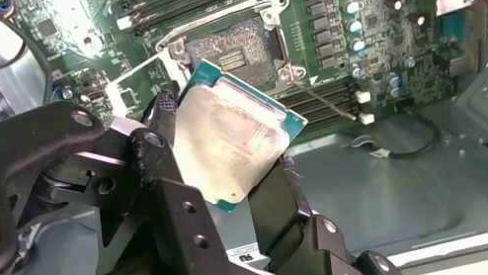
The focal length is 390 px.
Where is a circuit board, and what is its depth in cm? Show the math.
Pixel: (296, 12)
Edge pixels: (29, 31), (463, 31)
Span in the image = 463 − 29 = 434 px
True span ≈ 31.7 cm
Depth = focal length × true span ÷ span in the image = 390 × 31.7 ÷ 434 = 28.5 cm
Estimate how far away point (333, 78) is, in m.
0.308
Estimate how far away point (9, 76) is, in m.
0.327
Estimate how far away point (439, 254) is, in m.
0.207
